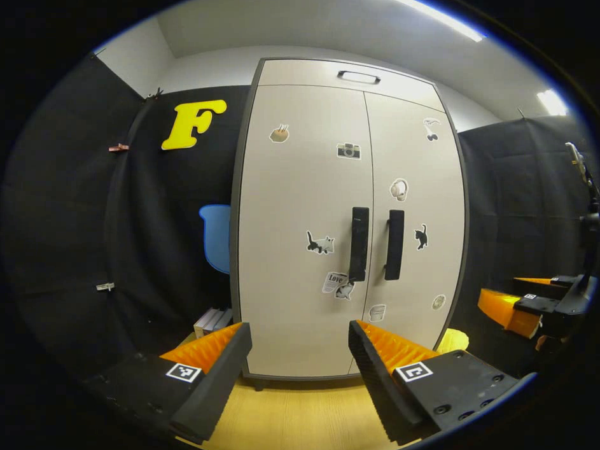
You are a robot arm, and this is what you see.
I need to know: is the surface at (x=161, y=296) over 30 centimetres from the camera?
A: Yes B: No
A
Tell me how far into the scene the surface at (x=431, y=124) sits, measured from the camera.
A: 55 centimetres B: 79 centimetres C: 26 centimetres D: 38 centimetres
D
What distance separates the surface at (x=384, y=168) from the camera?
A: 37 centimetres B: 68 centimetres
A
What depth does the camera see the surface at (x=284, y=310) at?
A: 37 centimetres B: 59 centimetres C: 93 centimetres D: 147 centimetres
A
